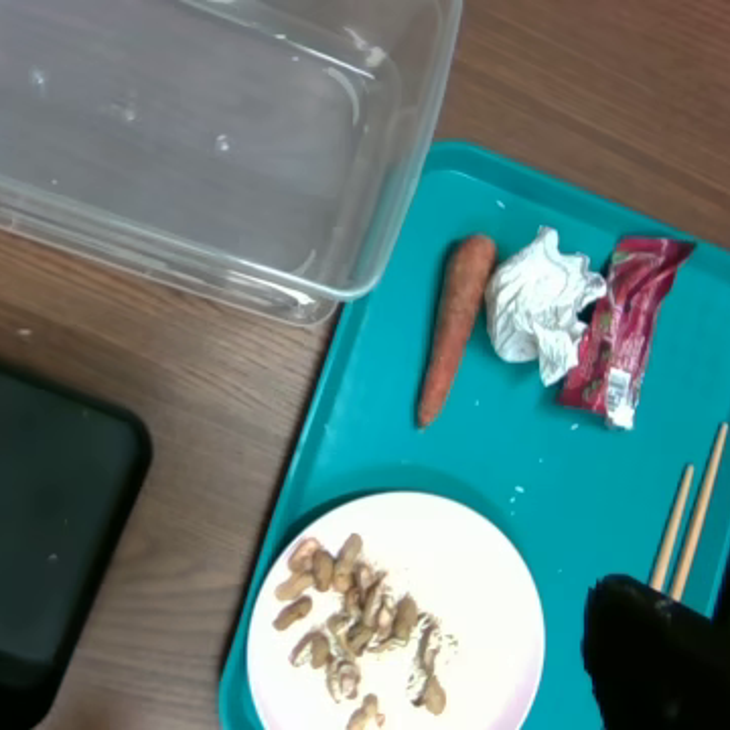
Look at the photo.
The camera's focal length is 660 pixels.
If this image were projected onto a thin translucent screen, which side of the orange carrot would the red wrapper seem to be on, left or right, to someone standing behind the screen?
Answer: left
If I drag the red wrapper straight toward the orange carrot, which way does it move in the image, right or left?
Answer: left
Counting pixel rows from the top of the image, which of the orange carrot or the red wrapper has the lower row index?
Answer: the orange carrot
